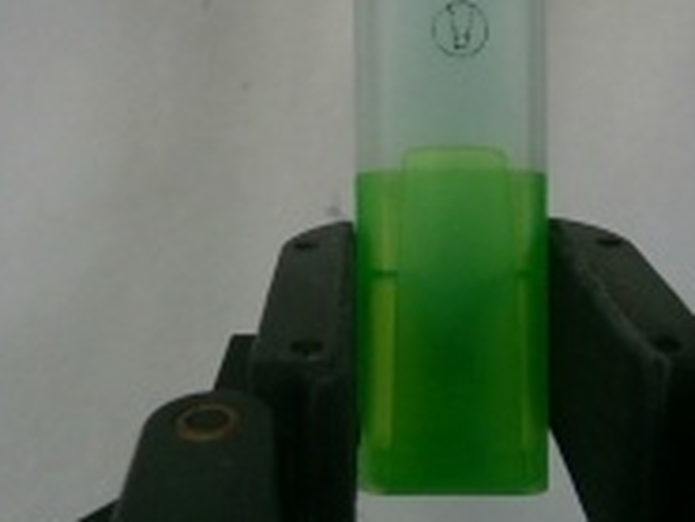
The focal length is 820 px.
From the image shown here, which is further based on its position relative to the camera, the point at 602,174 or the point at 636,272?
the point at 602,174

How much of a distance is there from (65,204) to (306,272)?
0.302ft

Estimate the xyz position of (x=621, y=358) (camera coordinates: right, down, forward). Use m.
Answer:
(0.025, 0.009, 0.073)

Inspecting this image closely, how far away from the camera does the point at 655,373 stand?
0.224 ft

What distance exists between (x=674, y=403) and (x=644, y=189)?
11.3cm

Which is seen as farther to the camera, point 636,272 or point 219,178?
point 219,178

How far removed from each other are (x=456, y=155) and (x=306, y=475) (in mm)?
35

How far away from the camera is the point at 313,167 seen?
0.167 m

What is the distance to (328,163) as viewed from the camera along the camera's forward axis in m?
0.167

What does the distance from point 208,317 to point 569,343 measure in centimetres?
9.4

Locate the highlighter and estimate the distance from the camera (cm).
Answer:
(452, 65), 8.3 cm

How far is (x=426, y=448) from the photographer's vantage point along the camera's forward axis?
8.4 cm

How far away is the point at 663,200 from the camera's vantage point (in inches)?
6.75

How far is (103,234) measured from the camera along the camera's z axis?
0.532 feet

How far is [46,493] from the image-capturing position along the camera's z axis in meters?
0.157

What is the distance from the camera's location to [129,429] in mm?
160

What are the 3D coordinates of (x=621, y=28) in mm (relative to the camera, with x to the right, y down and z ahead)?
(60, -51, 174)
